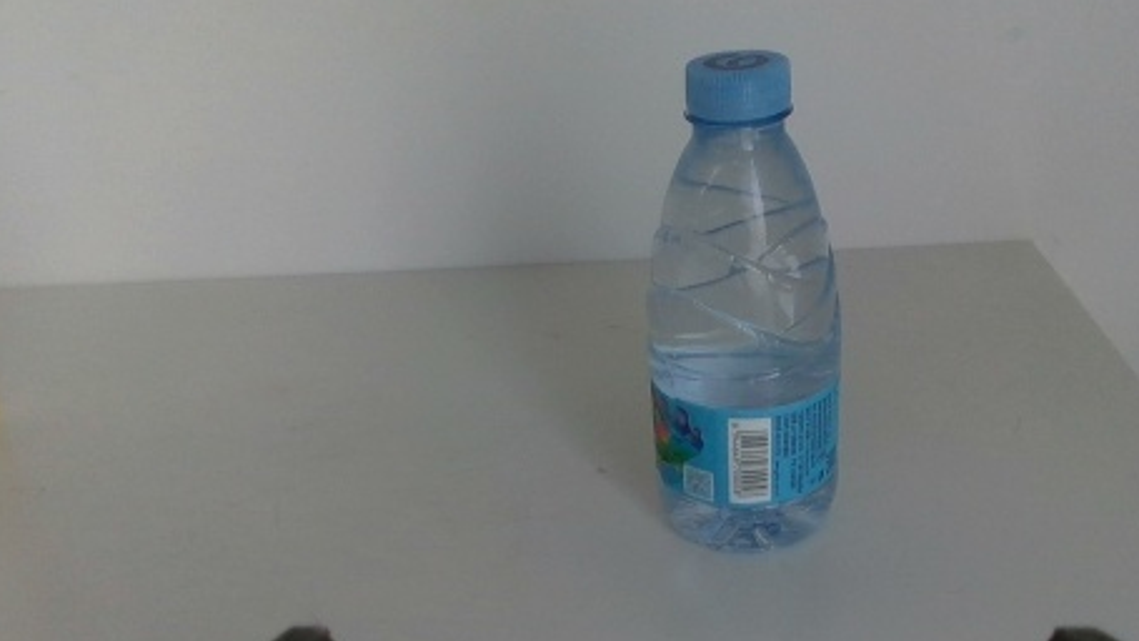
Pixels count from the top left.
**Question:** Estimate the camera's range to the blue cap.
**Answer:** 0.322 meters.

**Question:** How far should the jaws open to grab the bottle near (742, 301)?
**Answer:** 0.062 meters.

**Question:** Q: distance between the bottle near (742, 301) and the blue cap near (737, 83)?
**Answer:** 0.067 meters.

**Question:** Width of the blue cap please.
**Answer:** 0.030 meters.

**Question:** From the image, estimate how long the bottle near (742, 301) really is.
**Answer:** 0.167 meters.

